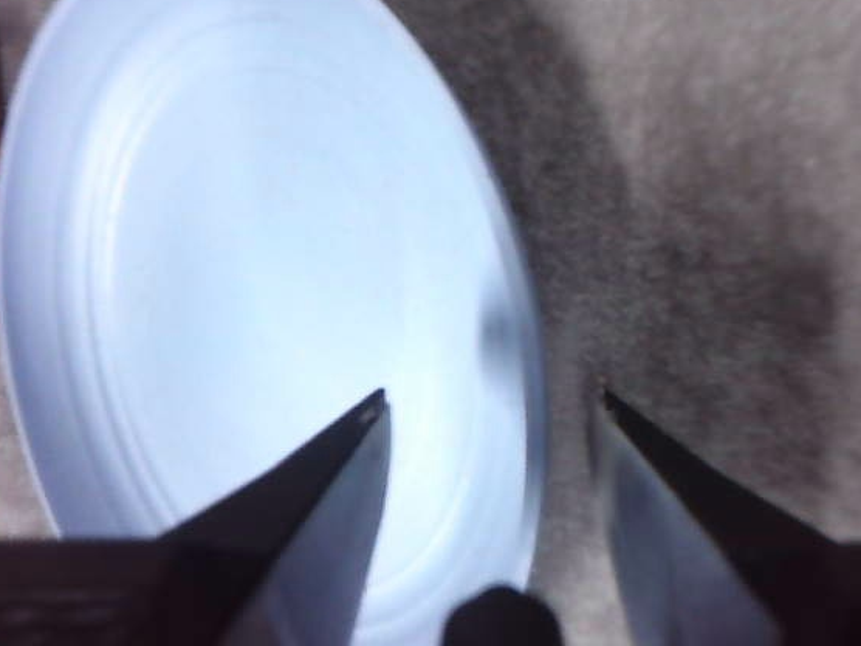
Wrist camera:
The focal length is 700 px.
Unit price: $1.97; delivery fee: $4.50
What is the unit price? The unit price is $1.97.
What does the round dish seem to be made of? Smooth, glossy plastic or ceramic
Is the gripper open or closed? It is open
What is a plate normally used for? It is normally used for serving or holding food.
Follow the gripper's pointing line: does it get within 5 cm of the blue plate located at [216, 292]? no
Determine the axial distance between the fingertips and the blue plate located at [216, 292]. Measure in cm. about 8.0 cm
